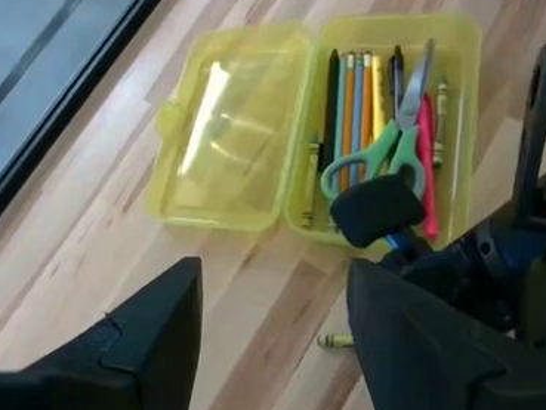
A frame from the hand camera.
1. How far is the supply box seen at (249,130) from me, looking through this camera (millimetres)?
Somewhere near 472 millimetres.
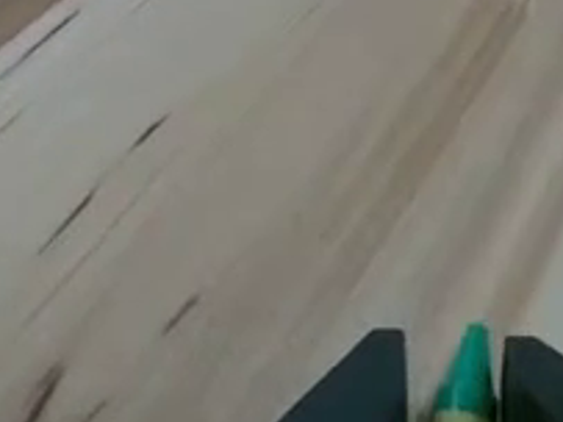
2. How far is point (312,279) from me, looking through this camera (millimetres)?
Somewhere near 90 millimetres.
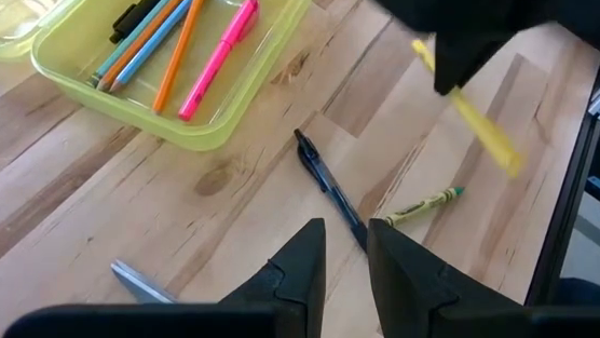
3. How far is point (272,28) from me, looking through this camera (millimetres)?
Somewhere near 315 millimetres.
